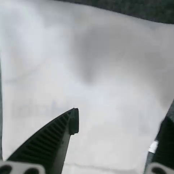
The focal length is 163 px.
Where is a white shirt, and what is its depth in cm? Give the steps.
Location: (90, 65)
Edge pixels: (1, 78), (170, 104)
Size in pixels = sqrt((170 - 1)**2 + (104 - 78)**2) = 171 px
Physical size ~ 17.3 cm
Depth = focal length * physical size / size in pixels = 163 * 17.3 / 171 = 16.5 cm
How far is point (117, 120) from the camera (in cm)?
17.5
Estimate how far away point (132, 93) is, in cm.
16.3
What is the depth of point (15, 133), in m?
0.191
